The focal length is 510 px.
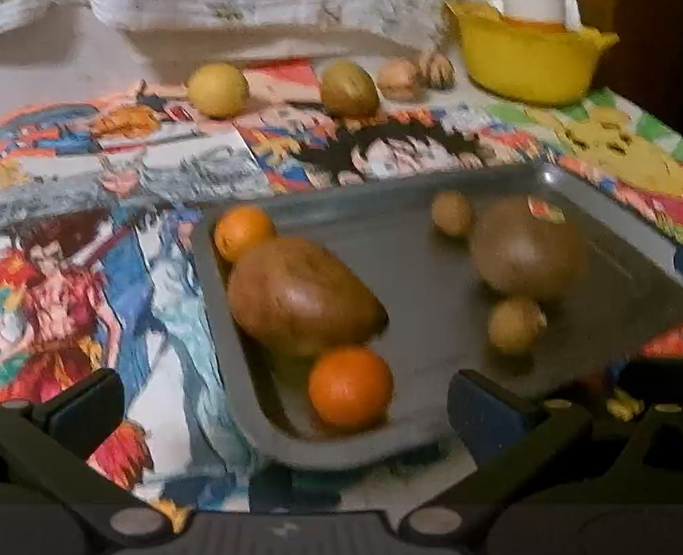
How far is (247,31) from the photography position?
0.514 meters

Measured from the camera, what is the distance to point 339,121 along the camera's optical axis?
489mm

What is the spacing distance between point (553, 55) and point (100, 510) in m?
0.589

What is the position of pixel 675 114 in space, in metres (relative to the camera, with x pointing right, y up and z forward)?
(0.595, 0.270, 0.716)

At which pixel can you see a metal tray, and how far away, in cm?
(426,413), 19.6 cm

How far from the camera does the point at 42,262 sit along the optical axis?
0.871 ft

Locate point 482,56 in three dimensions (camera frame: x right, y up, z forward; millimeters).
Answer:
(175, 261, 554)

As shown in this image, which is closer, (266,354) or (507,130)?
(266,354)

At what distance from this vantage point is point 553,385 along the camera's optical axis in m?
0.209

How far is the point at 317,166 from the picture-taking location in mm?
404

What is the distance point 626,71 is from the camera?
24.54 inches

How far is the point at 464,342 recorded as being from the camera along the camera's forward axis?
9.90 inches

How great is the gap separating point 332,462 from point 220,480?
45 millimetres

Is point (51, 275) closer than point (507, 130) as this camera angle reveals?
Yes

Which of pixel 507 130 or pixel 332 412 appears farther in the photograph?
pixel 507 130

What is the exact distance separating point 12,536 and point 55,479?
16mm

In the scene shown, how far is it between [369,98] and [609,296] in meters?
0.296

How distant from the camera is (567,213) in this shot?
0.360 metres
